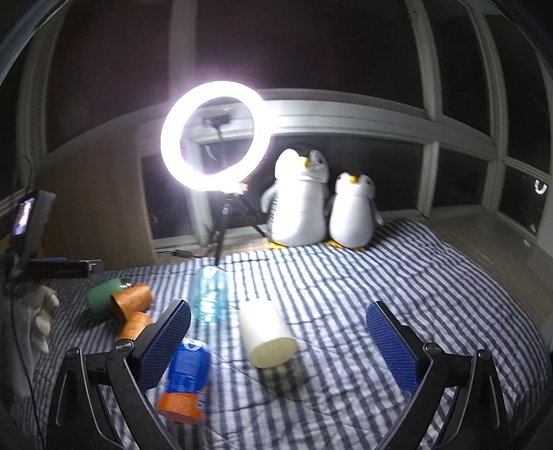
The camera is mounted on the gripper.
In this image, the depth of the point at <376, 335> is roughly 10 centimeters.
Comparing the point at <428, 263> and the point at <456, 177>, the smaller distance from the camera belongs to the point at <428, 263>.
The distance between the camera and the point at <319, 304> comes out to 41 centimeters.
